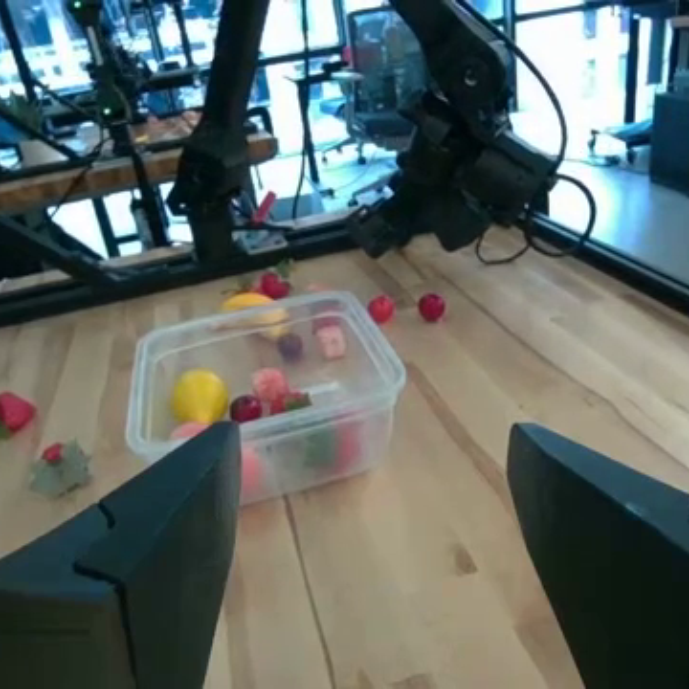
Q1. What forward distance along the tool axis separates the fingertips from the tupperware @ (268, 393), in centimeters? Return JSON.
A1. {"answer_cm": 29.7}

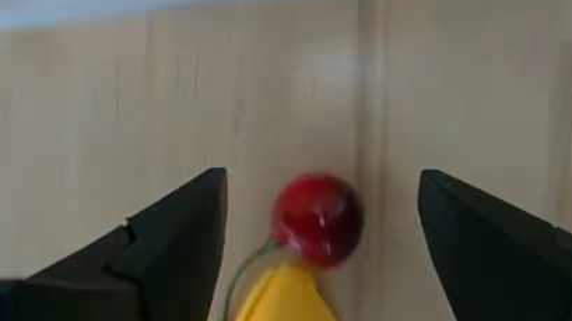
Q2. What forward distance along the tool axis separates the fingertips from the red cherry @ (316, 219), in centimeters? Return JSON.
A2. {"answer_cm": 0.5}

